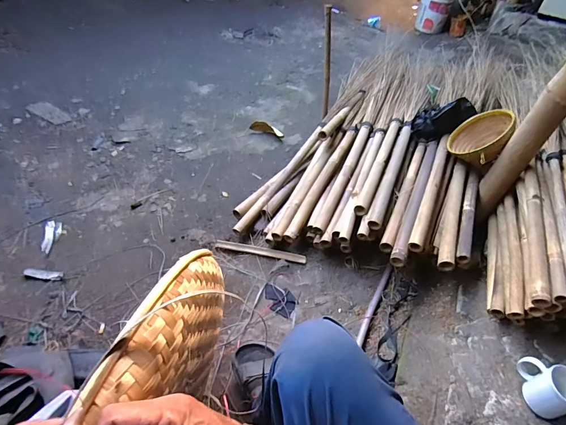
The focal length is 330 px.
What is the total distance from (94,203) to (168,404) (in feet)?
3.754

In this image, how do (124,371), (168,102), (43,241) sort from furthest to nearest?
(168,102) > (43,241) > (124,371)

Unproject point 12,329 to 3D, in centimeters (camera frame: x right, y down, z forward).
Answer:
(-66.9, 29.1, 89.0)

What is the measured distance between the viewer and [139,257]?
1.072m

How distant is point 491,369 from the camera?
73.2cm

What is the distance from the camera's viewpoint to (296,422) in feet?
1.165

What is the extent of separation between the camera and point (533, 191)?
855 mm

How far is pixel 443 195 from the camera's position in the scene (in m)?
0.991

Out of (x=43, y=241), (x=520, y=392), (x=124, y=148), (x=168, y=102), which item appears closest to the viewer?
(x=520, y=392)

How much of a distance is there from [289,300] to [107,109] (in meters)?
1.300

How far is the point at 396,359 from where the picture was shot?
82.6 centimetres

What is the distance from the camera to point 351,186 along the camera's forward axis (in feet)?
3.586

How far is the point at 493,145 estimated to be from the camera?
951 mm

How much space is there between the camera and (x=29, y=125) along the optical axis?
1.505 metres

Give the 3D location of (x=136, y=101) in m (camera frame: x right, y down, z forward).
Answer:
(-0.704, -0.540, 1.686)

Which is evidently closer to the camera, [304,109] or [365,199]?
[365,199]

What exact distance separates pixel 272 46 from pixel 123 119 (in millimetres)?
1153

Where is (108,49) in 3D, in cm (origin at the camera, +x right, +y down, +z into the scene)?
(-98.0, -92.4, 197.6)

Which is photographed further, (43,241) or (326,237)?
(43,241)

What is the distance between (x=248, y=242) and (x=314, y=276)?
0.252 m

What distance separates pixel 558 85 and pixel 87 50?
2217 mm

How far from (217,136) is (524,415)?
1422mm

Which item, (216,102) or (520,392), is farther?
(216,102)
